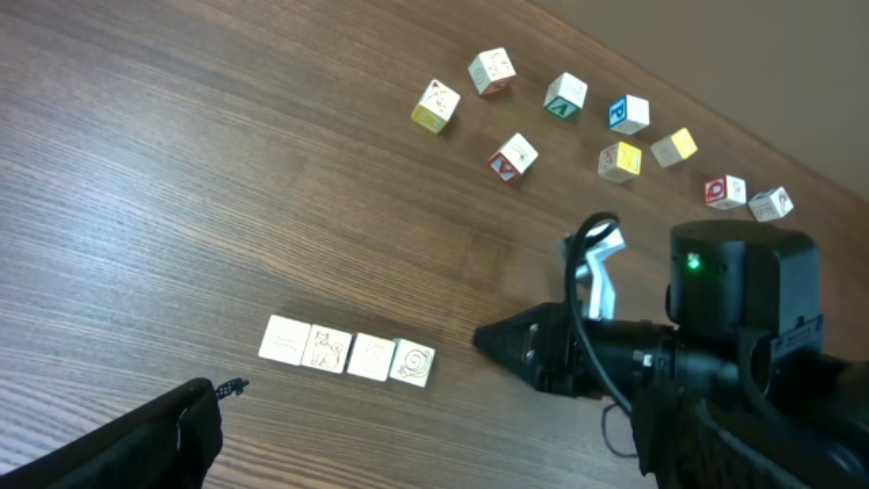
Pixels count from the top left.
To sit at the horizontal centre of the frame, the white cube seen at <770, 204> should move left.
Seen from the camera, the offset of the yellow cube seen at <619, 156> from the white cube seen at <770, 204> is 21.5 centimetres to the left, 4.2 centimetres up and 7.4 centimetres back.
